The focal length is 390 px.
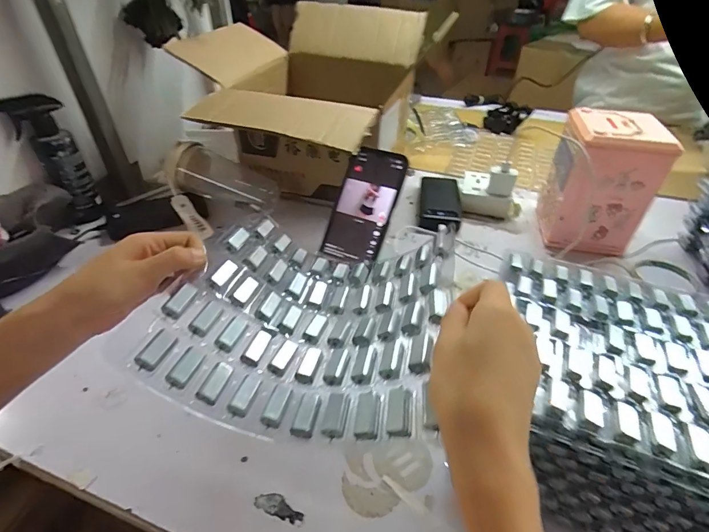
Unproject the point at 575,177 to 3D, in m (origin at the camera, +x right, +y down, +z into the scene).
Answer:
(0.318, -0.127, 0.556)

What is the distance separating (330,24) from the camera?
0.765 m

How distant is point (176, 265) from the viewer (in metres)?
0.301

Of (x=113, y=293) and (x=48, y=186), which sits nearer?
(x=113, y=293)

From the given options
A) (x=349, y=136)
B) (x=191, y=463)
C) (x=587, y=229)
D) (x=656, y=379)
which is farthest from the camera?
(x=587, y=229)

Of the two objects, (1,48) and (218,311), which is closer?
(218,311)

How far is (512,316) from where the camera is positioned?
0.707 feet

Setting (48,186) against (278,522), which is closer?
(278,522)

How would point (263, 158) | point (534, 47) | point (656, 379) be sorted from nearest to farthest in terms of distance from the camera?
point (656, 379)
point (263, 158)
point (534, 47)

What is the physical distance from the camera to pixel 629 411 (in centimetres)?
29.4

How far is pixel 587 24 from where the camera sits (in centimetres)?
94.7

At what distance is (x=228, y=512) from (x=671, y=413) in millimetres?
367

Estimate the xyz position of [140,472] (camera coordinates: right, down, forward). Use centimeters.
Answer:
(-19.9, 19.1, 35.9)

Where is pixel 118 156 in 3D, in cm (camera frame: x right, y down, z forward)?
(-42.1, -19.6, 69.0)

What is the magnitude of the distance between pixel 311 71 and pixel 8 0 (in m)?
0.436

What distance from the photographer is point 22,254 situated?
0.521 m

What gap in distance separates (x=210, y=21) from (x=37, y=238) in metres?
0.521

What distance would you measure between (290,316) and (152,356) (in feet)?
0.377

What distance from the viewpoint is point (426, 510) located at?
33.6cm

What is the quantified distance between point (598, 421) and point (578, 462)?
0.043 m

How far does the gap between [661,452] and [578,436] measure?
5.2 cm

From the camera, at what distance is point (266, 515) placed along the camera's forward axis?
33.1cm

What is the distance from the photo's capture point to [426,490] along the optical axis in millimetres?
348
